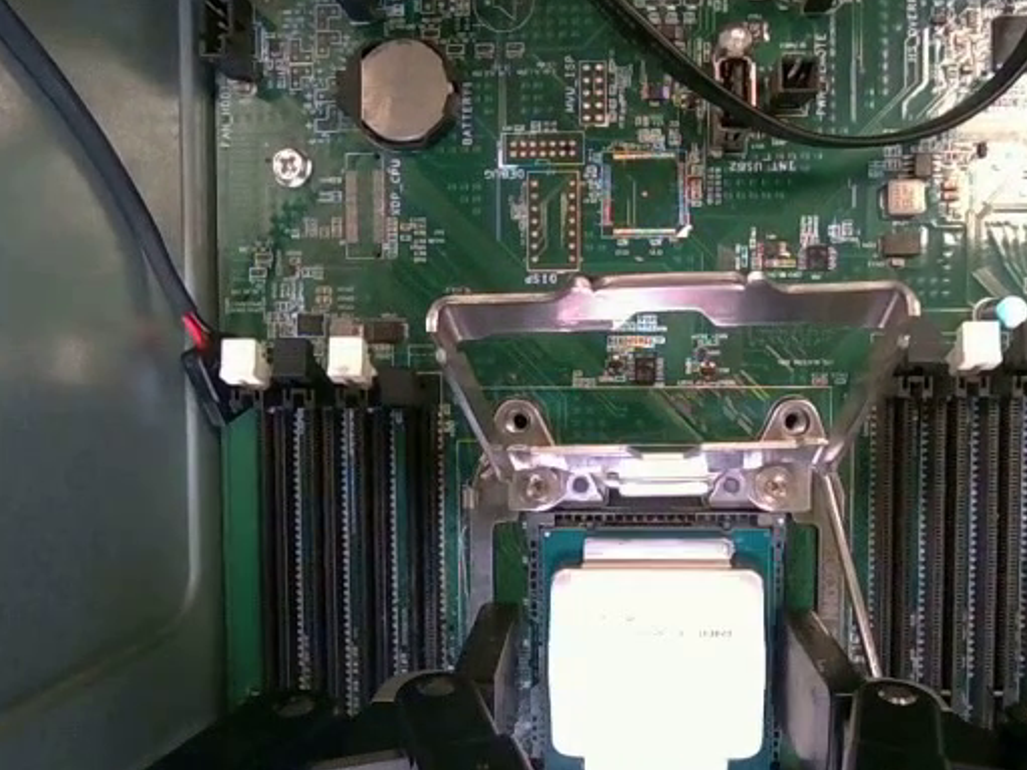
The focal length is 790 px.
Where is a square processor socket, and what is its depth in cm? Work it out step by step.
Location: (656, 640)
Edge pixels: (547, 662), (766, 662)
Apparent size = 766 − 547 = 219 px
Real size ≈ 3.7 cm
Depth = focal length × real size ÷ apparent size = 790 × 3.7 ÷ 219 = 13.3 cm
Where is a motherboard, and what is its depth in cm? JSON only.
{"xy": [531, 157], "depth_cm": 16.1}
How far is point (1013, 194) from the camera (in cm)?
15.6
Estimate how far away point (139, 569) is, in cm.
14.3
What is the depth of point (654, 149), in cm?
16.0
